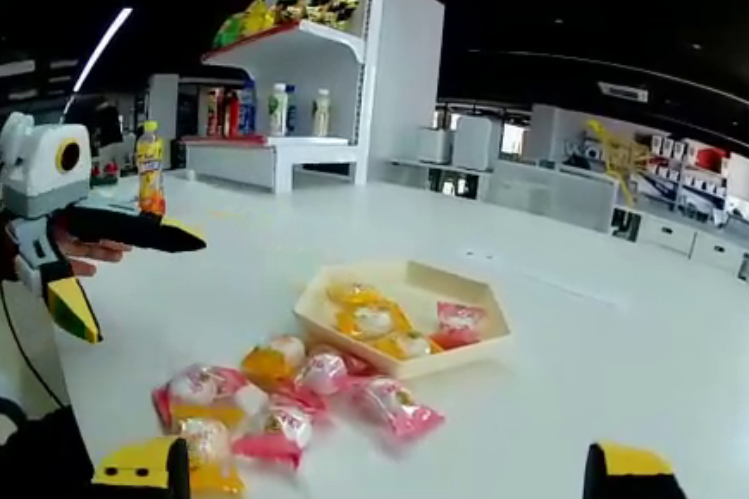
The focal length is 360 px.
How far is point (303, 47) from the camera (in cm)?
105.3
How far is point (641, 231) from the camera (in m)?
1.886
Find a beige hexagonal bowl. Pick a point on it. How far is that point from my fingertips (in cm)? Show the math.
Where the fingertips would meet: at (414, 420), depth: about 12.8 cm
Beige hexagonal bowl: at (415, 284), depth: about 44.9 cm
Ahead = object depth - fingertip depth = 44.9 - 12.8 = 32.1 cm
Right of the fingertips: about 2.8 cm
Down from the fingertips: about -4.1 cm
Total distance = sqrt(ahead^2 + right^2 + down^2) = sqrt(32.1^2 + 2.8^2 + (-4.1)^2) = 32.5 cm
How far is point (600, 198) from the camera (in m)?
1.012
